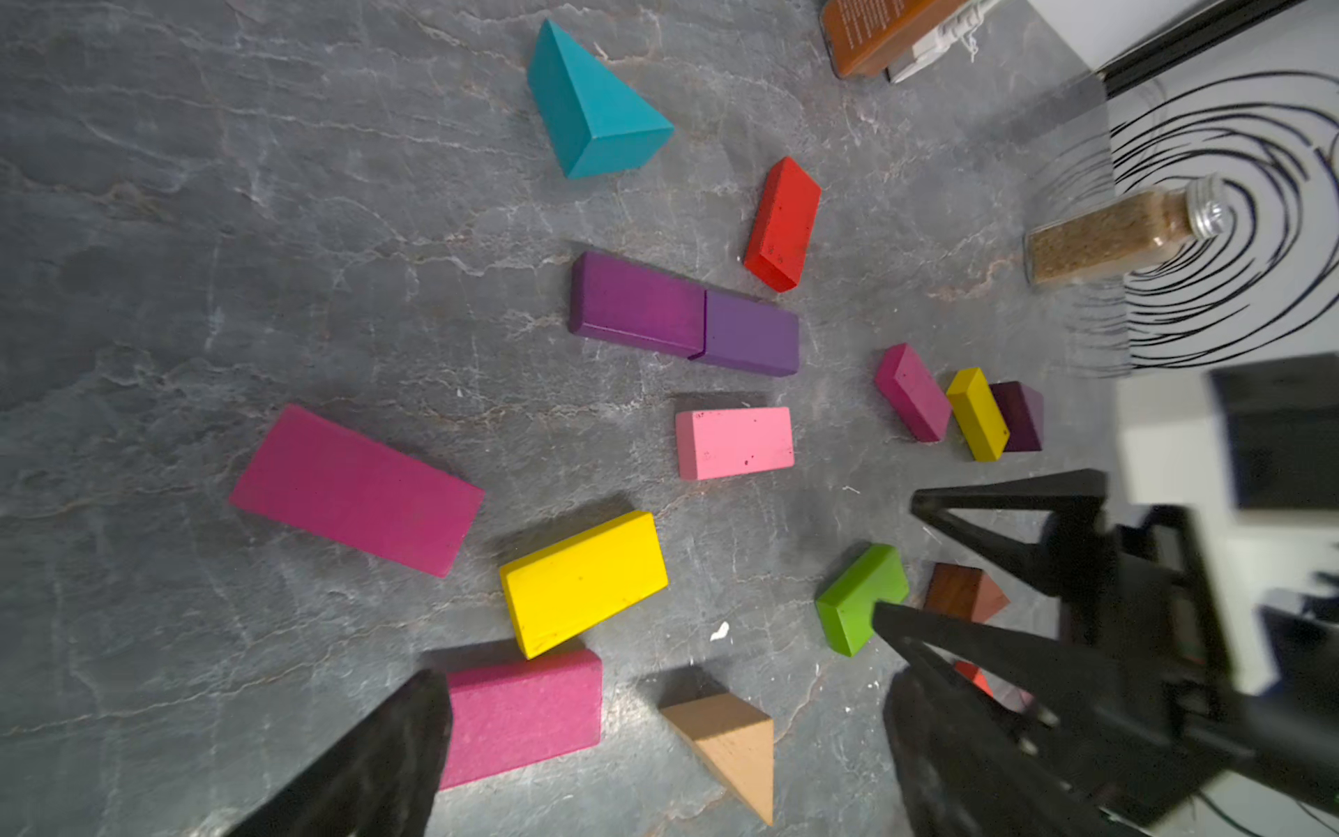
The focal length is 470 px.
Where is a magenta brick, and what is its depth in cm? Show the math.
Position in the image: (904, 379)
Endpoints: (885, 354), (943, 438)
Apparent size = √((943 − 885)² + (438 − 354)²) = 102 px
True size ≈ 6.7 cm
Distance = focal length × true size / apparent size = 470 × 6.7 / 102 = 30.9 cm
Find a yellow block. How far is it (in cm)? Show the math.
Position in the image: (583, 579)
Endpoints: (510, 614), (661, 551)
Apparent size = √((661 − 510)² + (614 − 551)²) = 164 px
True size ≈ 6.1 cm
Distance = focal length × true size / apparent size = 470 × 6.1 / 164 = 17.5 cm
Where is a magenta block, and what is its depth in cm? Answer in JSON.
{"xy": [323, 480], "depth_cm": 13.5}
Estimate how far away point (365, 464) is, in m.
0.141
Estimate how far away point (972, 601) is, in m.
0.287
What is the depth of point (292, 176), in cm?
14.9
